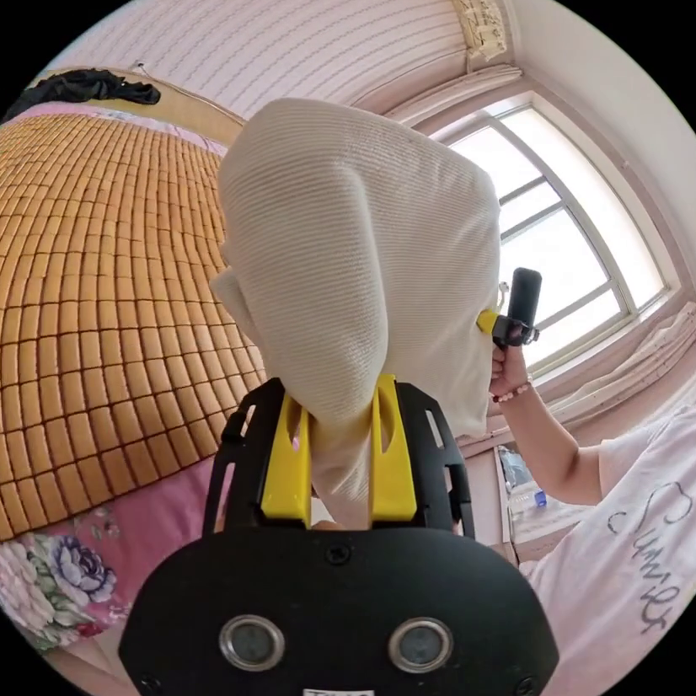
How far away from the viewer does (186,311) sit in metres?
0.244

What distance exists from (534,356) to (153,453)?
194.8 cm

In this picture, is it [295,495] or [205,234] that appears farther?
[205,234]

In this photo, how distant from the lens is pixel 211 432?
20.1 centimetres

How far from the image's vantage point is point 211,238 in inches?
13.53

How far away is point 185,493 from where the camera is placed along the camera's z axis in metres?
0.150

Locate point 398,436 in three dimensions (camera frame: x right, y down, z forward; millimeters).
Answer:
(19, 32, 81)

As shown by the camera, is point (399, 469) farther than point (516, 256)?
No

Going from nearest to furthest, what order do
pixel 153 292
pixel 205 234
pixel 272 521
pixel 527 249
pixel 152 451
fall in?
pixel 272 521 < pixel 152 451 < pixel 153 292 < pixel 205 234 < pixel 527 249

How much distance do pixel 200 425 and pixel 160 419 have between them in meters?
0.040

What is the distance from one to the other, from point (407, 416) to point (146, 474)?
0.676ft

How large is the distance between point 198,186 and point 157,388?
438 millimetres

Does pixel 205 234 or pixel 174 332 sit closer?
pixel 174 332

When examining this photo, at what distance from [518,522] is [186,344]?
1.131 meters

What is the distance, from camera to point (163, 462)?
5.87 inches

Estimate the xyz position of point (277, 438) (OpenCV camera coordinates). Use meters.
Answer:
(-0.025, 0.032, 0.078)

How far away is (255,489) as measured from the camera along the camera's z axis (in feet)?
0.197

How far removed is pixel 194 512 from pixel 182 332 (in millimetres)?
186

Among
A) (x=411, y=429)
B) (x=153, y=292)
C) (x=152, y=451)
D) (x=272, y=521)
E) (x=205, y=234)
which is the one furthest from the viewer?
(x=205, y=234)

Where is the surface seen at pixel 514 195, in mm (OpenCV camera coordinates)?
(1194, -1134, 1272)

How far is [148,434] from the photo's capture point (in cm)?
15.1

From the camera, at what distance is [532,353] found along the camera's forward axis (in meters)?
1.402

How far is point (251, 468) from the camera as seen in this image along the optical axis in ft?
0.218
